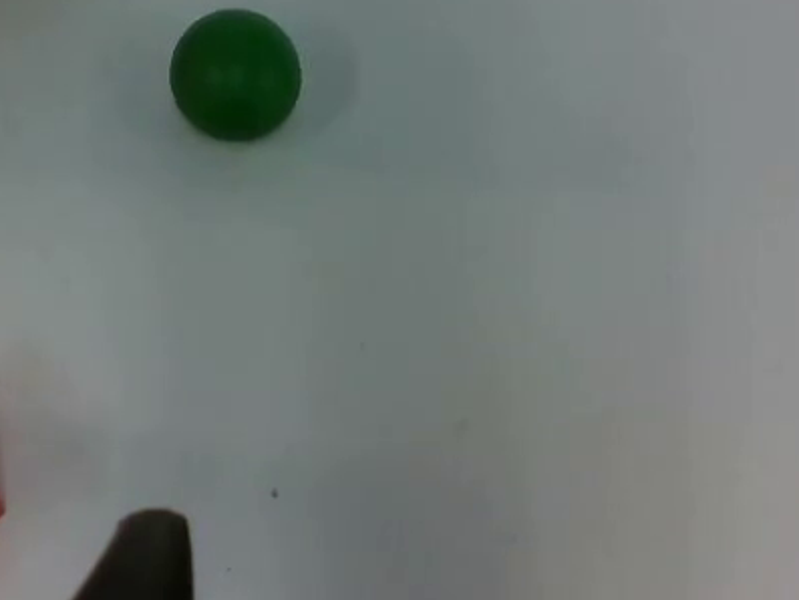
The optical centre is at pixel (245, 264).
Q1. Report the vector from the camera to the green ball as three numbers in cm, with axes x right, y down, z forward.
A1. (-0.3, -6.2, 39.5)

